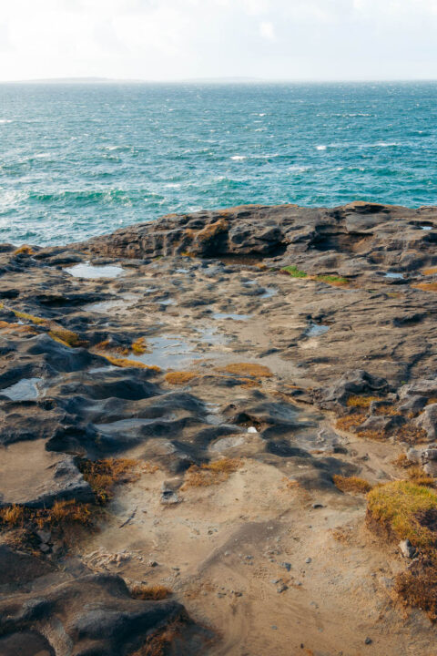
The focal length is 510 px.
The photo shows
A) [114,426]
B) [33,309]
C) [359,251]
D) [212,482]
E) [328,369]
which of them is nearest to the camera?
[212,482]

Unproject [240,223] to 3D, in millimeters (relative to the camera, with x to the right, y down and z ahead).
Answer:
(1773, -8287, 40656)

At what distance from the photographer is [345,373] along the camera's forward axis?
19.9 meters

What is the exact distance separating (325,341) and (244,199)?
142ft

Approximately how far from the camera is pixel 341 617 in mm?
8906

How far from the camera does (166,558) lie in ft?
33.3

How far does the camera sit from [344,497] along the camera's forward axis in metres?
12.2

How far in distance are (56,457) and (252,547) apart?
516cm

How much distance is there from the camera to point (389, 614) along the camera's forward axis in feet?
29.2

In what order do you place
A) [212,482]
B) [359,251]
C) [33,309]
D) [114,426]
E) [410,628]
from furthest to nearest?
[359,251] → [33,309] → [114,426] → [212,482] → [410,628]

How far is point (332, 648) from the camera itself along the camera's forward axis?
328 inches

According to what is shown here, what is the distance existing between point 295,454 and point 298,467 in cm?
109

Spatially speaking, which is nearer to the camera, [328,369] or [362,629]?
[362,629]

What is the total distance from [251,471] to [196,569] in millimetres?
3674

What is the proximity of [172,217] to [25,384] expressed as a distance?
30.7 metres

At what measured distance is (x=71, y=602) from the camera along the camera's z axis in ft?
26.7

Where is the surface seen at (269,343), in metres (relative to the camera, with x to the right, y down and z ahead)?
(2.45, 0.76, 24.34)

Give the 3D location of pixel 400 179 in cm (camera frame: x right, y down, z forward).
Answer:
(2588, -2121, 7288)

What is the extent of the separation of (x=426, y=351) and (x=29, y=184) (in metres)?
66.7

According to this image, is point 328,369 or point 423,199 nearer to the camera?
point 328,369

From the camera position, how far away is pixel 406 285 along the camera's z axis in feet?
97.1

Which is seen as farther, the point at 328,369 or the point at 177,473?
the point at 328,369

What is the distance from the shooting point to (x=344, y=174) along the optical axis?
76.8 metres
